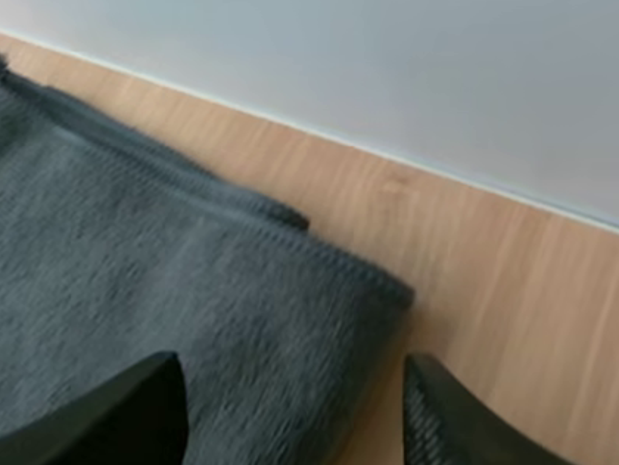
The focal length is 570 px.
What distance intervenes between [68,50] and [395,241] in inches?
6.92

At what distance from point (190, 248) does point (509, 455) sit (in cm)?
13.7

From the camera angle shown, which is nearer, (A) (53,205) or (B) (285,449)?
(B) (285,449)

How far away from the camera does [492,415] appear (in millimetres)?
93

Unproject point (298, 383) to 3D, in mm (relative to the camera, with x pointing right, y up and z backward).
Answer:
(-3, -41, -156)

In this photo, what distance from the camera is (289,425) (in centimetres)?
15.0

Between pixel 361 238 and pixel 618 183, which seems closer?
pixel 618 183

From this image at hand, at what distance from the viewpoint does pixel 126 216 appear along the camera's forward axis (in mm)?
208

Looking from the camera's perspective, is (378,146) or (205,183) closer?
(378,146)

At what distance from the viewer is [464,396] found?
101 mm

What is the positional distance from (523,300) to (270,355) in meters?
0.072

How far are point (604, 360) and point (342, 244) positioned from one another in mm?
79

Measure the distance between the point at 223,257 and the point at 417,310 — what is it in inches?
2.61

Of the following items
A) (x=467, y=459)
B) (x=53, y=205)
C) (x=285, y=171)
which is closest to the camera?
(x=467, y=459)

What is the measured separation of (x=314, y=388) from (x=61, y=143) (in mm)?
150

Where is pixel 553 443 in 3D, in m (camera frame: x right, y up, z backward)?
(0.059, -0.051, -0.133)

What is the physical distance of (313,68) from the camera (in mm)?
181

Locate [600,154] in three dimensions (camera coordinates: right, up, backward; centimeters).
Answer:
(7.9, 2.1, -14.8)

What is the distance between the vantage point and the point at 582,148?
0.150 meters

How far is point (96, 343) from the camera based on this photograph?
0.188 meters

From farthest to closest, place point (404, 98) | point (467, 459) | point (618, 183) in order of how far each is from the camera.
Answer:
point (404, 98)
point (618, 183)
point (467, 459)

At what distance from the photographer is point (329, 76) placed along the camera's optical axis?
18.0 cm

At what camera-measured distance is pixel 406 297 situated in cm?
15.8
